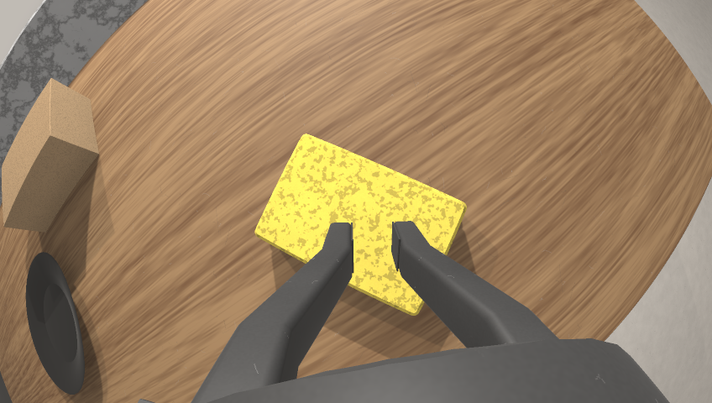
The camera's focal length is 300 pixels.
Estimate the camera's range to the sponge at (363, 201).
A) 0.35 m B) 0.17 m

B

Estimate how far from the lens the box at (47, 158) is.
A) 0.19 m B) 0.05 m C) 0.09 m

A

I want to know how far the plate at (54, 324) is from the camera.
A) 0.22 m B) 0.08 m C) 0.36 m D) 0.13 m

A

